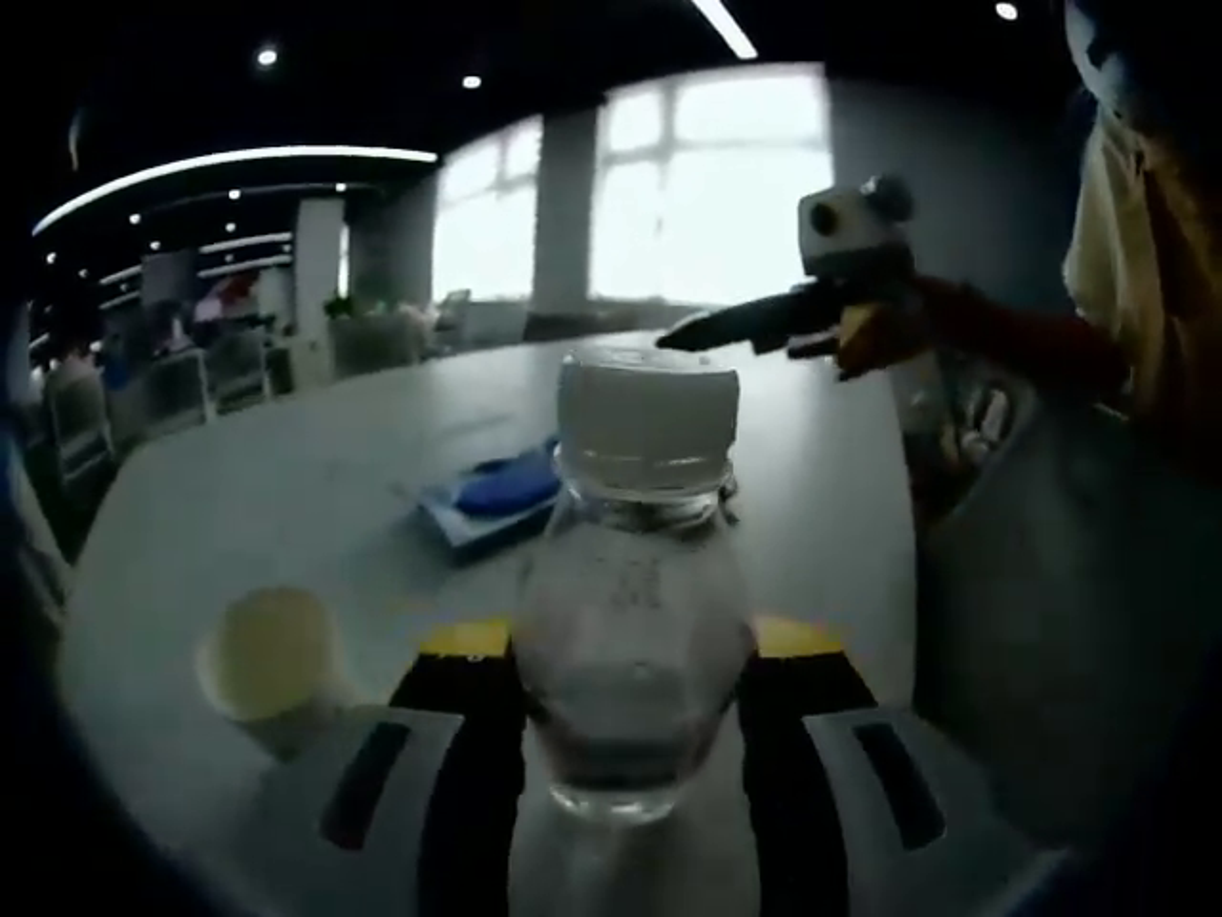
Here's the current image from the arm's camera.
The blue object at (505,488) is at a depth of 0.361 m.
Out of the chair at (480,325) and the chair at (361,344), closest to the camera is the chair at (361,344).
